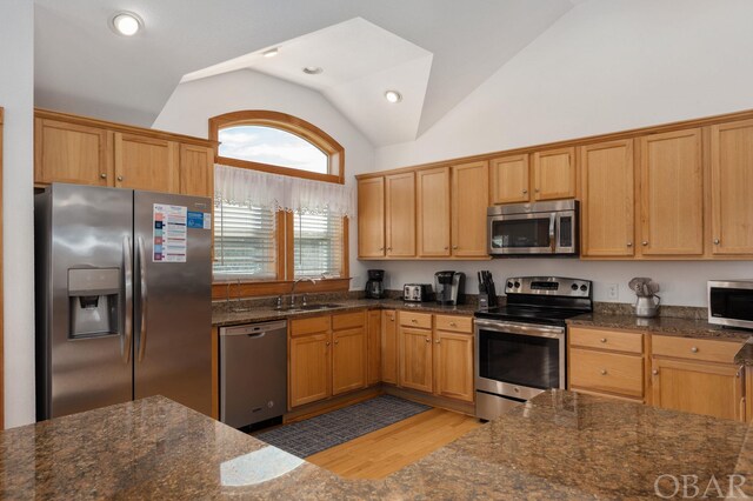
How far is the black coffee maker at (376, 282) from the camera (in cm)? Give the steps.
Endpoints: (375, 269), (374, 299)
Real size ≈ 34.3 cm
Apparent size = √((375 − 374)² + (299 − 269)²) = 30 px
Focal length ≈ 470 px
Depth = focal length × real size ÷ apparent size = 470 × 34.3 ÷ 30 = 537.4 cm
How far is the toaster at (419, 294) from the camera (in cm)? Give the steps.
Endpoints: (402, 292), (433, 293)
Real size ≈ 31.7 cm
Apparent size = √((433 − 402)² + (293 − 292)²) = 31 px
Depth = focal length × real size ÷ apparent size = 470 × 31.7 ÷ 31 = 480.6 cm
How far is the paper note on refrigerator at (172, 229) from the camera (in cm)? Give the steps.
Endpoints: (170, 204), (169, 262)
Real size ≈ 38.0 cm
Apparent size = √((170 − 169)² + (262 − 204)²) = 58 px
Depth = focal length × real size ÷ apparent size = 470 × 38.0 ÷ 58 = 307.9 cm
